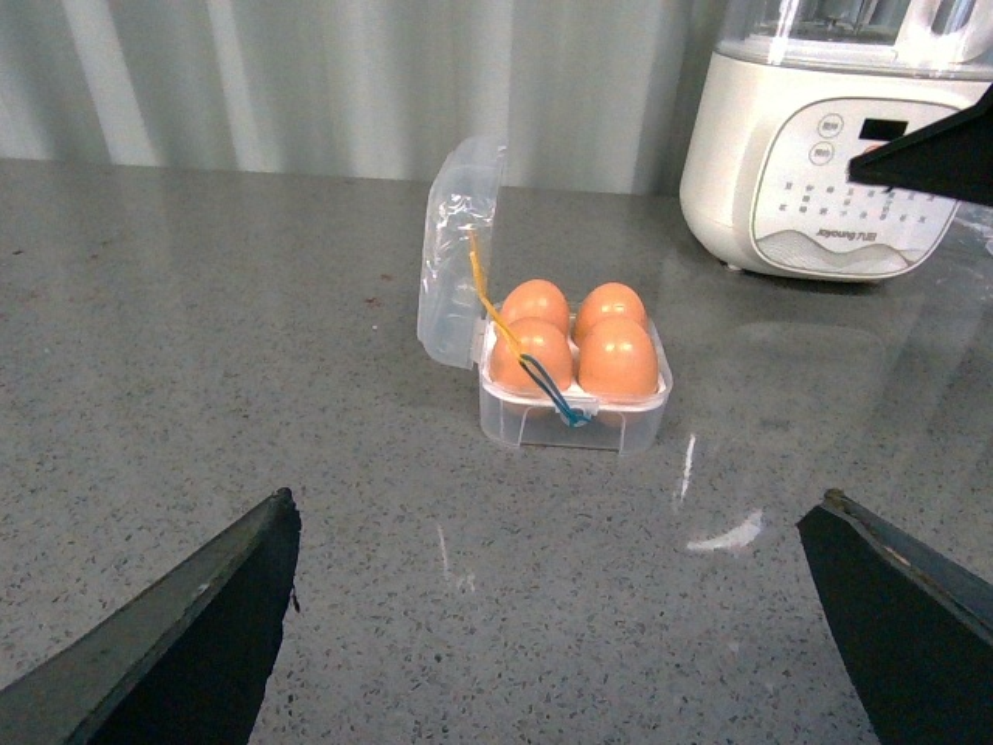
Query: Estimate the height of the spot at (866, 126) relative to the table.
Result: 13.4 centimeters
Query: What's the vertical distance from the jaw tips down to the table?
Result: 13.1 centimeters
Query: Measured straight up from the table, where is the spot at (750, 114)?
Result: 13.1 centimeters
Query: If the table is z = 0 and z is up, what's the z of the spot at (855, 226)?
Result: 6.2 centimeters
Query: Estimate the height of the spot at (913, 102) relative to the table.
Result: 15.0 centimeters
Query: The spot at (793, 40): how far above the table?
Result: 18.1 centimeters
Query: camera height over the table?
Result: 20.4 centimeters
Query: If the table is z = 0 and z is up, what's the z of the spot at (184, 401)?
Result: 0.0 centimeters
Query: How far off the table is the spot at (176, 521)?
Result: 0.0 centimeters
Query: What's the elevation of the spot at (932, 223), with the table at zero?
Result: 6.9 centimeters
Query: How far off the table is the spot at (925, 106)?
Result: 14.8 centimeters
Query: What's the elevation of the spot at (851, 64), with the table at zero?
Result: 17.0 centimeters
